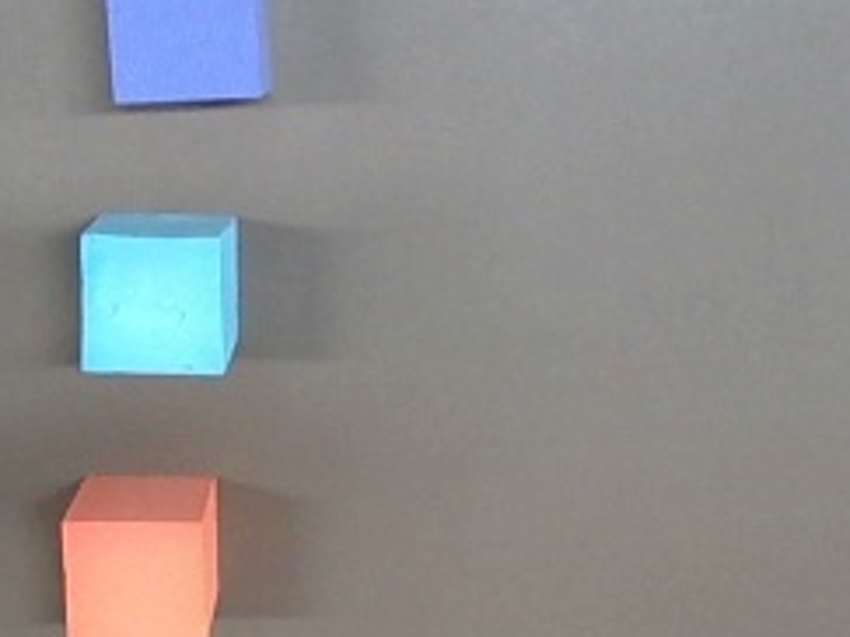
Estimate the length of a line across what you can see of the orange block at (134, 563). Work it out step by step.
True size ≈ 6.6 cm
Opposite edges: (64, 563), (215, 563)
Apparent size = 215 - 64 = 151 px
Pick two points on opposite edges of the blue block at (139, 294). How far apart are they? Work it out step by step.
True size ≈ 6.3 cm
Opposite edges: (82, 294), (236, 294)
Apparent size = 236 - 82 = 154 px
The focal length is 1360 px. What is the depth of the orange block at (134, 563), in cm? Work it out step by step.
Distance from the camera = focal length * true size / apparent size = 1360 * 6.6 / 151 = 59.4 cm
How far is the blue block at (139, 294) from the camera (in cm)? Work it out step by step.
Distance from the camera = focal length * true size / apparent size = 1360 * 6.3 / 154 = 55.6 cm
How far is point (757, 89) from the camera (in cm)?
60.4
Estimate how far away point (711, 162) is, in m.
0.612
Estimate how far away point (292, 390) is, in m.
0.638
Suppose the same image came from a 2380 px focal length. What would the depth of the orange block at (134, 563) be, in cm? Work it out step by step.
Distance from the camera = focal length * true size / apparent size = 2380 * 6.6 / 151 = 104.0 cm
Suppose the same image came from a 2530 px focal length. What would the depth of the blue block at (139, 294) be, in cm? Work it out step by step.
Distance from the camera = focal length * true size / apparent size = 2530 * 6.3 / 154 = 103.5 cm
